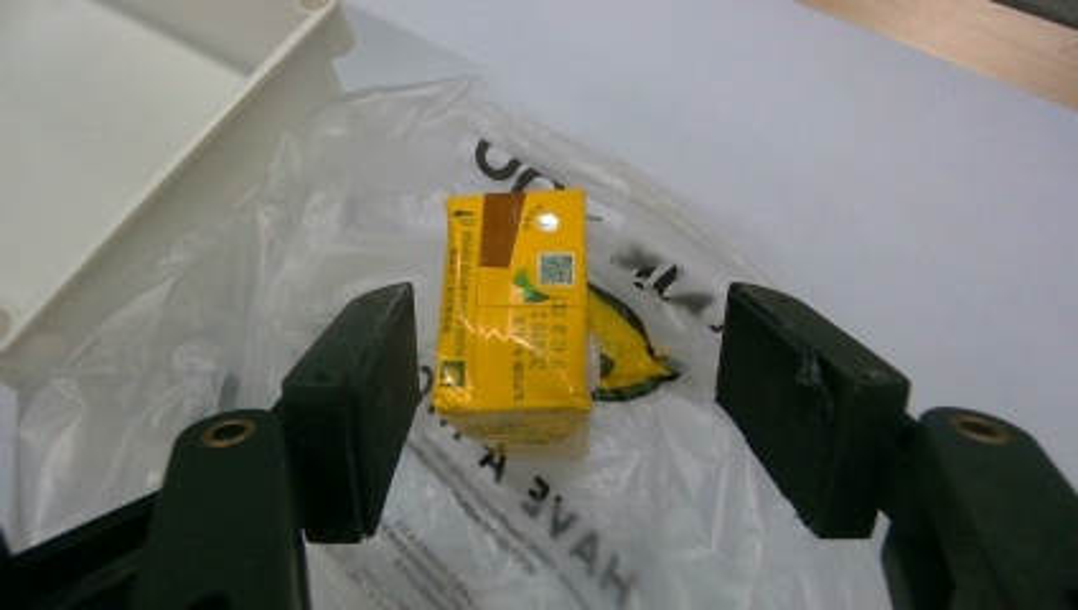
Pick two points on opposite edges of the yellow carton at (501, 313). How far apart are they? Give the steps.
True span ≈ 4.0 cm
Opposite edges: (441, 309), (593, 320)
Apparent span = √((593 - 441)² + (320 - 309)²) = 152 px
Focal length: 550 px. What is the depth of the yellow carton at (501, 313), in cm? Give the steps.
Depth = focal length × true span / apparent span = 550 × 4.0 / 152 = 14.5 cm
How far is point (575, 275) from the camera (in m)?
0.148
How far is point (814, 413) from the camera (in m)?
0.076
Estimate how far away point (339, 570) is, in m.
0.223
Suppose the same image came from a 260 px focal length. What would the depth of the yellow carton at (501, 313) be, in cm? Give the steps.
Depth = focal length × true span / apparent span = 260 × 4.0 / 152 = 6.8 cm
